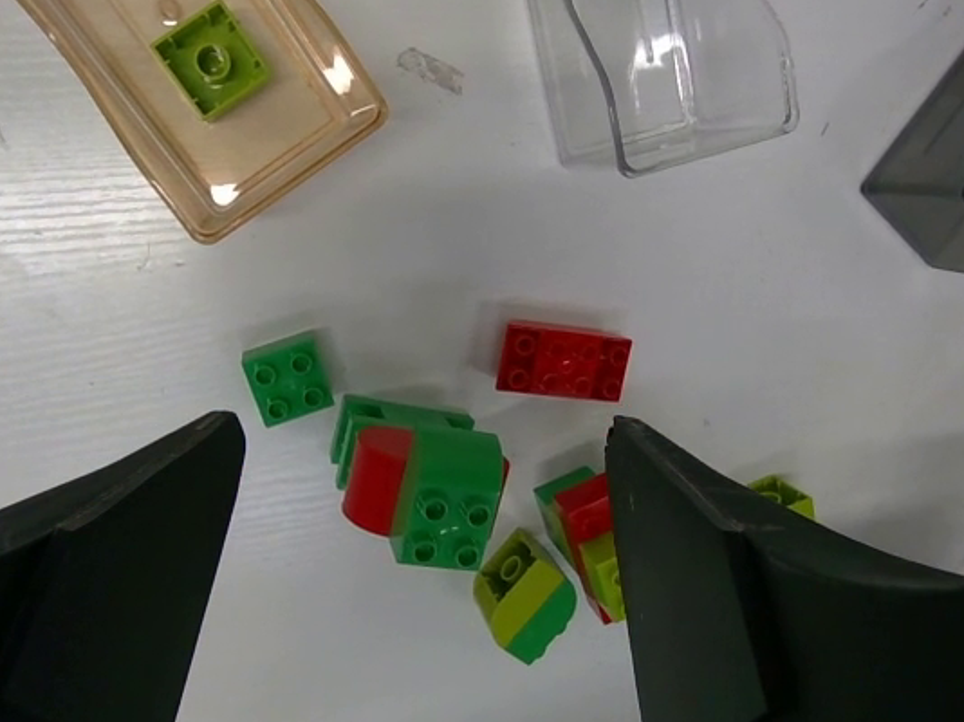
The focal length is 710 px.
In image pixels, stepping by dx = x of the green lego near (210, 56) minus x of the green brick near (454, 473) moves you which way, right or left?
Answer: left
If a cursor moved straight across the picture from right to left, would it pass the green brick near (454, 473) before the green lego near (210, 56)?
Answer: yes
